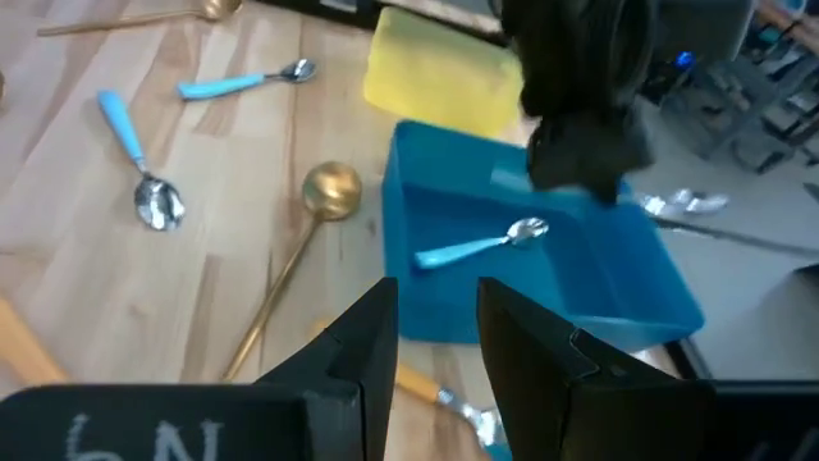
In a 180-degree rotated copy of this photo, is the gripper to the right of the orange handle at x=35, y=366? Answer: no
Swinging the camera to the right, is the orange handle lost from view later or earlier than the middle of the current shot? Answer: earlier
